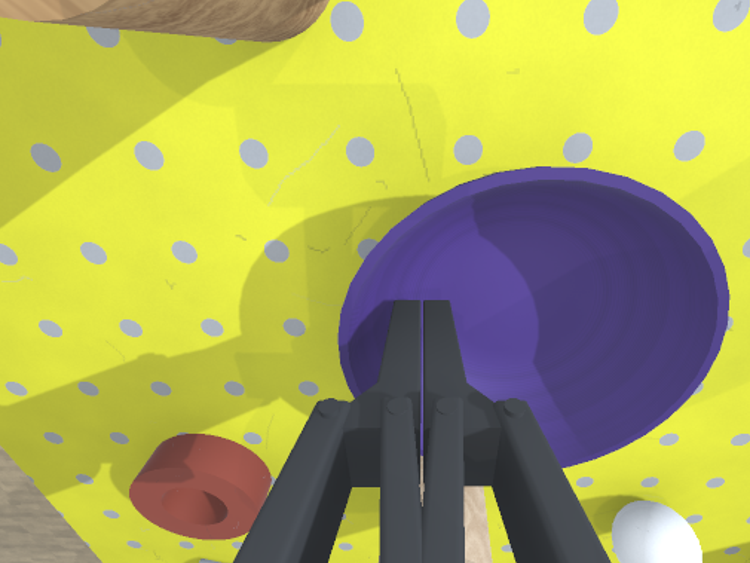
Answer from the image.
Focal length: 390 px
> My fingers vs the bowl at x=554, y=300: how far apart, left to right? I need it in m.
Right 0.049 metres.
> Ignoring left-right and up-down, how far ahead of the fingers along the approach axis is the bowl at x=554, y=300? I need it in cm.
Approx. 1.4 centimetres.
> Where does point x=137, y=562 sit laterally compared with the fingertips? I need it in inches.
Left 7.5 inches.
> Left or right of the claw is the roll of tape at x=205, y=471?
Left.
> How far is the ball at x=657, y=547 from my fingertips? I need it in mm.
Approx. 163 millimetres.
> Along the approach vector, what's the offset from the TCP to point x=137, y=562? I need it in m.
Approx. 0.022 metres.
